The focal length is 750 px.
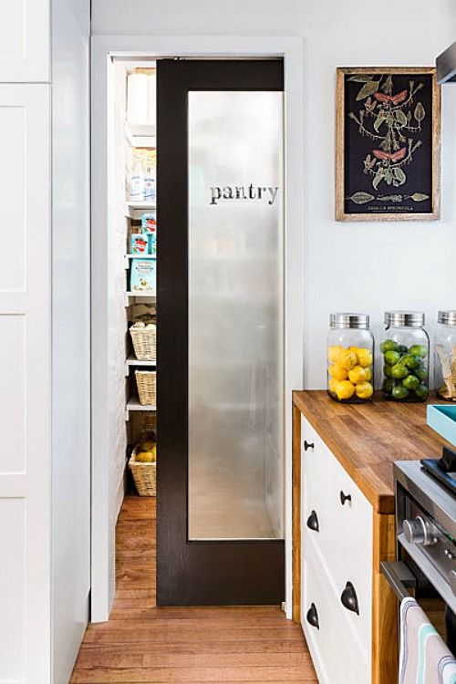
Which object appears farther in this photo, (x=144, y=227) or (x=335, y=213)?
(x=144, y=227)

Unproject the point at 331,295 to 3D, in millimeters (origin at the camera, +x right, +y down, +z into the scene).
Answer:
(395, -179, 2859)

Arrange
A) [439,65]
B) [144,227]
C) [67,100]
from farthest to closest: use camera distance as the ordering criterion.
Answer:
1. [144,227]
2. [67,100]
3. [439,65]

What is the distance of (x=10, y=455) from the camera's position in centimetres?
214

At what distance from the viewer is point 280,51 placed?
109 inches

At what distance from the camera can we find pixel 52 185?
83.7 inches

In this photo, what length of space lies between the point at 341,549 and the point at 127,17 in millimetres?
2046

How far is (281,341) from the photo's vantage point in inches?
114

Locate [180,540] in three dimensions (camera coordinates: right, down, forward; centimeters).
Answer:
(-19, 78, 294)

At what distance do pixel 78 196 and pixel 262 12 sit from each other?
991mm

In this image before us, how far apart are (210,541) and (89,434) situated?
25.1 inches

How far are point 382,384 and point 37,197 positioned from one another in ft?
4.55

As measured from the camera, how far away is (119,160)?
3.88 m

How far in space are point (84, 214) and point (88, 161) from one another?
0.21 m

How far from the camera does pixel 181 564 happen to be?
2.94 m

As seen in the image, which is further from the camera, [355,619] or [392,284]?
[392,284]

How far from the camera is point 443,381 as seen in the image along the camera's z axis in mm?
2639

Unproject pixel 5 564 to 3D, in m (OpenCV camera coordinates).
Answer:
(-0.64, 0.64, 2.15)

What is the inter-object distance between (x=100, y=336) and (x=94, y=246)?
34 cm

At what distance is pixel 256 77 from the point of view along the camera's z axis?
9.29 ft

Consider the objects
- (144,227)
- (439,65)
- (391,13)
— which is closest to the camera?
(439,65)

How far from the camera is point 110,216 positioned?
2.88 meters
